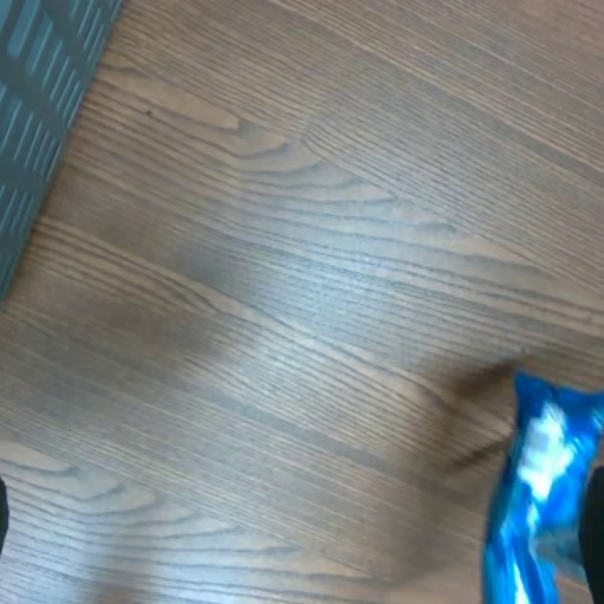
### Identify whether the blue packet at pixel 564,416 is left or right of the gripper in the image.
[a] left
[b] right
b

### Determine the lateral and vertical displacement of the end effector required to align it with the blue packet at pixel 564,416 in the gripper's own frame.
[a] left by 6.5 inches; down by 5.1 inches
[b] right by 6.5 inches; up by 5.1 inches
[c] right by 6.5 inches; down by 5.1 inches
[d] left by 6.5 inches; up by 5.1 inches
c

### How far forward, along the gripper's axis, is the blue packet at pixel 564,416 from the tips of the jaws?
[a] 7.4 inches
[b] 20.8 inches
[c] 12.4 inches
a

